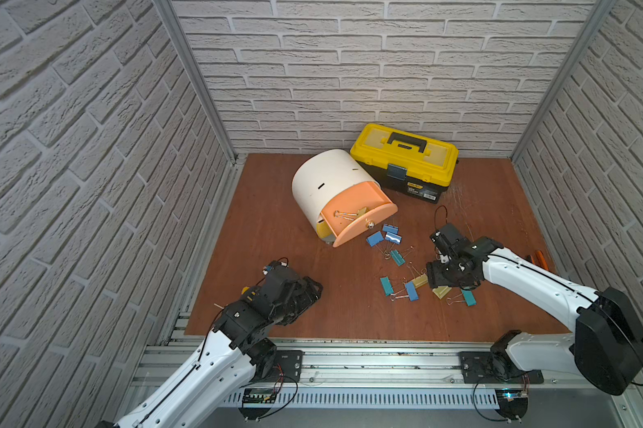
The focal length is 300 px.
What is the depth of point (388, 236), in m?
0.989
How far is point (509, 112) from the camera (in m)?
1.110
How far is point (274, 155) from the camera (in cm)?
124.9
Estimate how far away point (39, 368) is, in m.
0.516
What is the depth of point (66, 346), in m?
0.564
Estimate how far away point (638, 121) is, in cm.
71.2
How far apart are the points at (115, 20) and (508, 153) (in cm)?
132.9
